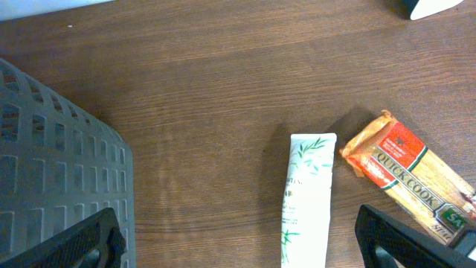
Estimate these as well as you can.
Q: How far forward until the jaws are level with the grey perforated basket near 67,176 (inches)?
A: 4.1 inches
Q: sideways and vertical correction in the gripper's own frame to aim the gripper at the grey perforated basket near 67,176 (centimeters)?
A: 15.2 centimeters left, 5.5 centimeters down
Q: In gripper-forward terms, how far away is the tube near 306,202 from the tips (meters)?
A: 0.160 meters
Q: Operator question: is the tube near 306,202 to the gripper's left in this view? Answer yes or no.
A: no
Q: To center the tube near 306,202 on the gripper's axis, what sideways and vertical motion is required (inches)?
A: 3.3 inches right, 5.2 inches down
